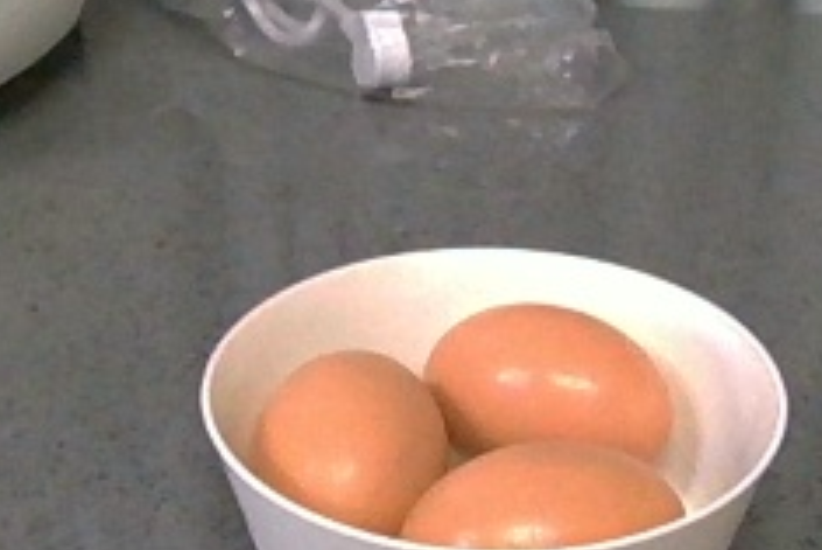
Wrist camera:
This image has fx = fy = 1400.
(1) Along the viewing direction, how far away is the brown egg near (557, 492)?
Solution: 10.1 in.
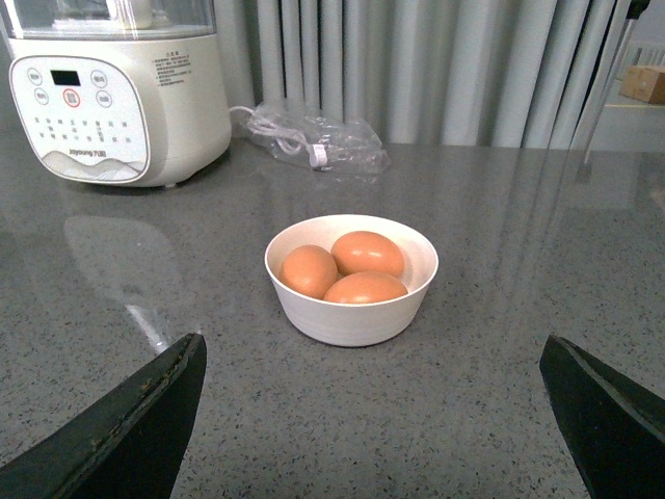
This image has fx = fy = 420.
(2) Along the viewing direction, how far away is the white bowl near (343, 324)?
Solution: 9.9 in.
